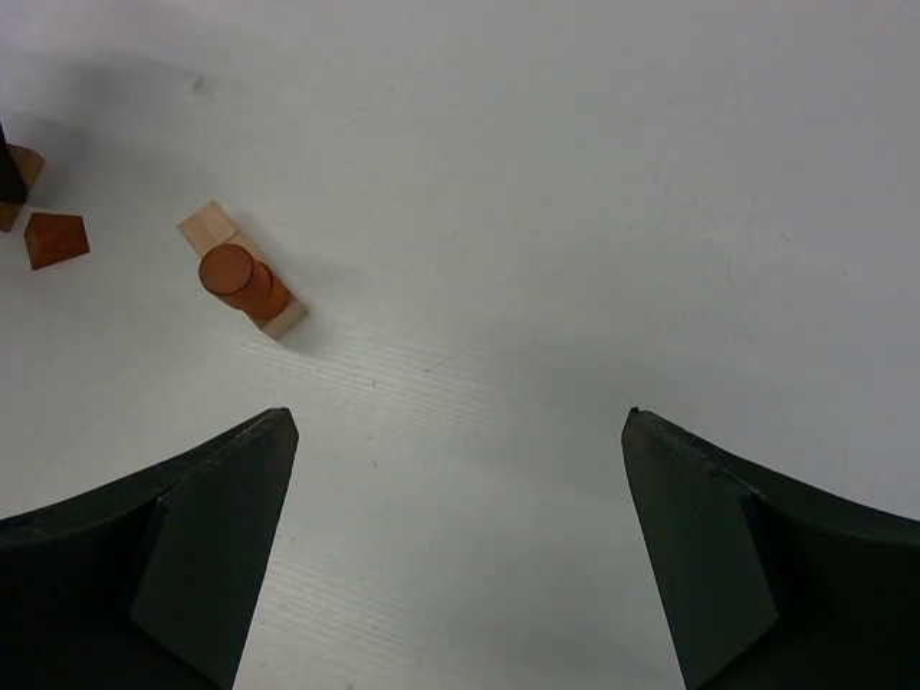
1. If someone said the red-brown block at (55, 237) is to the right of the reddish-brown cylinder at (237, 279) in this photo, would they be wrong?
Yes.
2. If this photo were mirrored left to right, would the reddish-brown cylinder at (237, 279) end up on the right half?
Yes.
